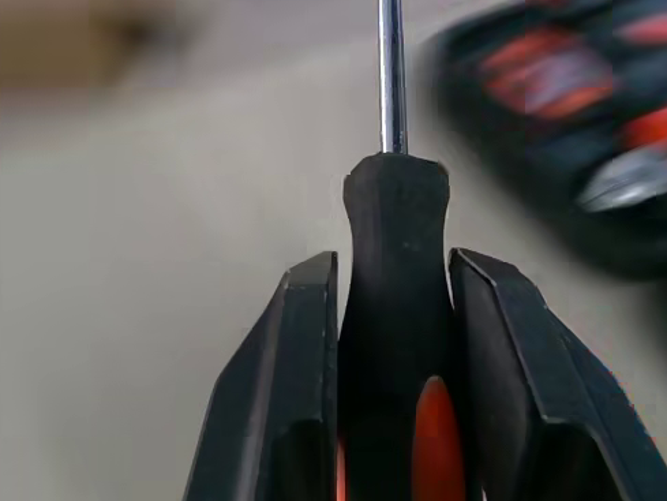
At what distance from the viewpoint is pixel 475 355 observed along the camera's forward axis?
2.96 inches

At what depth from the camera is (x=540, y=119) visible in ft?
0.626

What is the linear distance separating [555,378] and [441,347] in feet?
0.062

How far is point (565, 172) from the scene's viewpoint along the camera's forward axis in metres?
0.179

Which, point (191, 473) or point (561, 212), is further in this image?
point (561, 212)

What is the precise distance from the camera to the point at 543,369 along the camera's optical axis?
62mm

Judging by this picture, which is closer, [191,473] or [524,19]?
[191,473]

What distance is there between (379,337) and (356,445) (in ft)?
0.049

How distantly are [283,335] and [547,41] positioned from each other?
197mm

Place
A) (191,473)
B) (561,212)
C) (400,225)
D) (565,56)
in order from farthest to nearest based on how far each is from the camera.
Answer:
(565,56), (561,212), (400,225), (191,473)

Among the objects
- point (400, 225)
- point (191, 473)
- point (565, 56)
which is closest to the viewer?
point (191, 473)

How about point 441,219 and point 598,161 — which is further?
point 598,161

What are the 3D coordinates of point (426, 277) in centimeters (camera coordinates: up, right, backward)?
(-0.4, 1.4, -8.3)

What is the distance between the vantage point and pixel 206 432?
0.200ft

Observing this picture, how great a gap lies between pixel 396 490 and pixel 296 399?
2.0cm

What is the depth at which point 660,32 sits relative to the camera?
0.734 feet

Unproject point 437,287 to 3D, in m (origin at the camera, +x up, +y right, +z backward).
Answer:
(-0.006, 0.016, -0.083)

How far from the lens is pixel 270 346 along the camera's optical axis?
69mm

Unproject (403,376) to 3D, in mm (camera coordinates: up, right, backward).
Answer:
(-17, 10, -74)

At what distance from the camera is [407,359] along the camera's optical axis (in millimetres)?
75

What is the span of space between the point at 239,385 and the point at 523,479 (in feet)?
0.115

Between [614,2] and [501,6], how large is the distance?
0.056 meters

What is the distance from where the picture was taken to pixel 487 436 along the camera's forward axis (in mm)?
70
